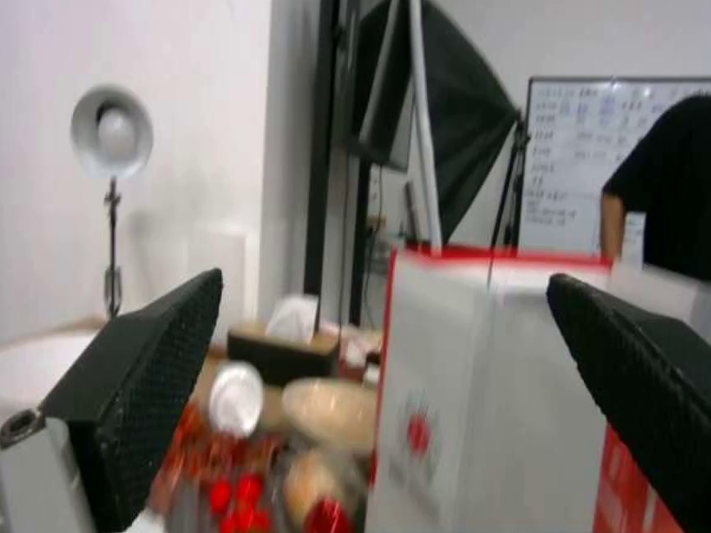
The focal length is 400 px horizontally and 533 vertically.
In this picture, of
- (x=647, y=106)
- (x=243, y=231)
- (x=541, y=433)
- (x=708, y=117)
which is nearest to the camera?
(x=541, y=433)

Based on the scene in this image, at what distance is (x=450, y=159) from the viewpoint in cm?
129.2

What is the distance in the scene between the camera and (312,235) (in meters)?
1.00

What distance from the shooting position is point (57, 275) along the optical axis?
106.8 cm

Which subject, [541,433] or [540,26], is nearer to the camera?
[541,433]

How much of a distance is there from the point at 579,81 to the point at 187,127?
2.17 m

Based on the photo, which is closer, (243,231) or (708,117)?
(243,231)

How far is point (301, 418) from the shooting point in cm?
57.1

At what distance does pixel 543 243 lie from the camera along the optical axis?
7.876 feet

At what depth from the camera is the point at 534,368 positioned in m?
0.20

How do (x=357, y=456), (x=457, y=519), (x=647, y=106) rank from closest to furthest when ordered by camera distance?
(x=457, y=519)
(x=357, y=456)
(x=647, y=106)

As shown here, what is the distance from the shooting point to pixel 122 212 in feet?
3.25

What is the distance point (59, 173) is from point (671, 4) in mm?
2822

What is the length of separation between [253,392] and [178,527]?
0.21 m

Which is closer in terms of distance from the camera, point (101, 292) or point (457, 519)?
point (457, 519)

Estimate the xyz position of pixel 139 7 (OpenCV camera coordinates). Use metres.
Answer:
(-0.513, -0.461, 0.923)

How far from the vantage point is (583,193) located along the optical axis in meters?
2.29

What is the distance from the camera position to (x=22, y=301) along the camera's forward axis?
1.11 meters

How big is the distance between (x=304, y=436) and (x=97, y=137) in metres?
0.51

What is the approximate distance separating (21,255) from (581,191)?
2559mm

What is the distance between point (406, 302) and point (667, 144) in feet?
4.19

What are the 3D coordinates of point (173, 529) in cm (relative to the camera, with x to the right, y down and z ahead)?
(-20.2, 21.8, 43.1)

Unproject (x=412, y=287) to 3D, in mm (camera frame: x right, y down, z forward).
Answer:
(40, 12, 286)
